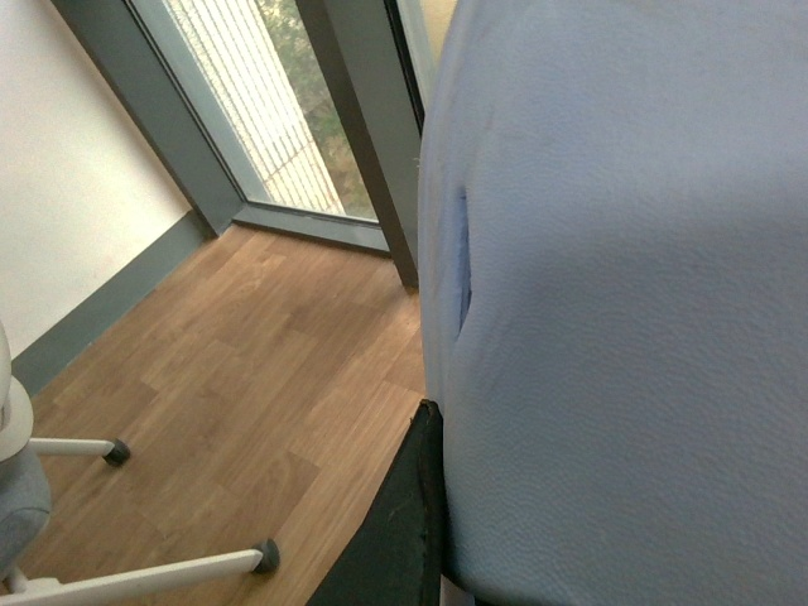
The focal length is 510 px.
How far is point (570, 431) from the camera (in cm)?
6.1
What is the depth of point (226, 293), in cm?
133.1
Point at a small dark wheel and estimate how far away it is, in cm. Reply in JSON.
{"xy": [270, 561], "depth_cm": 75.4}
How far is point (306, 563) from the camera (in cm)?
75.5
